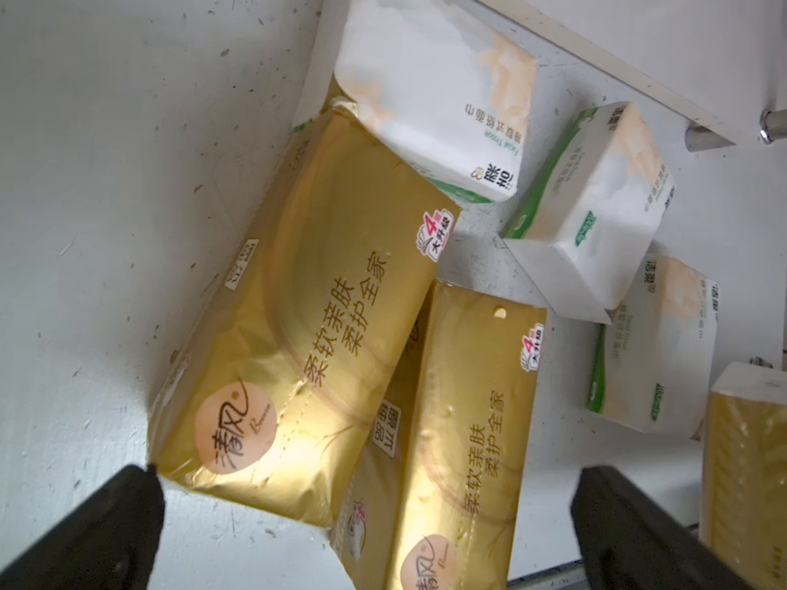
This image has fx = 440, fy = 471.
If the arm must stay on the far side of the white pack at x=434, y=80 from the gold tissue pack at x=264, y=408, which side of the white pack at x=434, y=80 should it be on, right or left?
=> Right
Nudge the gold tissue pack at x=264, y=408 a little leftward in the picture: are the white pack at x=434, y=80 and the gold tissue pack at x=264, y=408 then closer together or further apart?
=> Further apart
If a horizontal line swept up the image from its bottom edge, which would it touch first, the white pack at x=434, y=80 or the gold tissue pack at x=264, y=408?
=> The gold tissue pack
